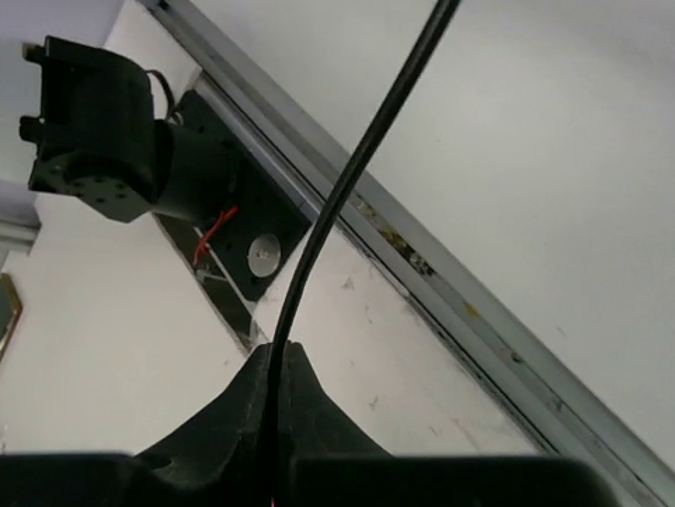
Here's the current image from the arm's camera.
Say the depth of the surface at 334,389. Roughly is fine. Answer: approx. 12 inches
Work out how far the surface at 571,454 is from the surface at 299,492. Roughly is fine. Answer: approx. 9 inches
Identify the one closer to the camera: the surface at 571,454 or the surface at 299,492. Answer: the surface at 299,492
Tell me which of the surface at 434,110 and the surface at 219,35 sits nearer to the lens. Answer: the surface at 434,110
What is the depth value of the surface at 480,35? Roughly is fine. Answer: approx. 12 inches
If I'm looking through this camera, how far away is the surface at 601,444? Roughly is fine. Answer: approx. 9 inches
